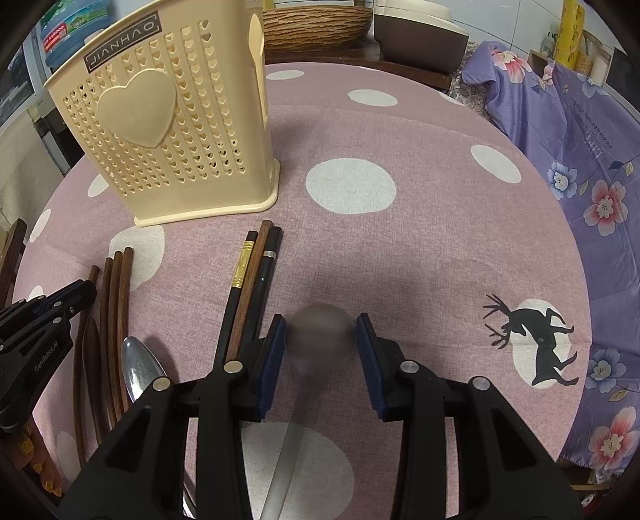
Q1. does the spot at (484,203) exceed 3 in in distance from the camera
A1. yes

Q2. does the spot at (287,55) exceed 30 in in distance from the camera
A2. no

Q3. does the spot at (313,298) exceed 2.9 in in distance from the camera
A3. yes

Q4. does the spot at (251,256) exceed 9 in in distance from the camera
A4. no

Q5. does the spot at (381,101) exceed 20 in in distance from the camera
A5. no

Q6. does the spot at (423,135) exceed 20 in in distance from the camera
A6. no

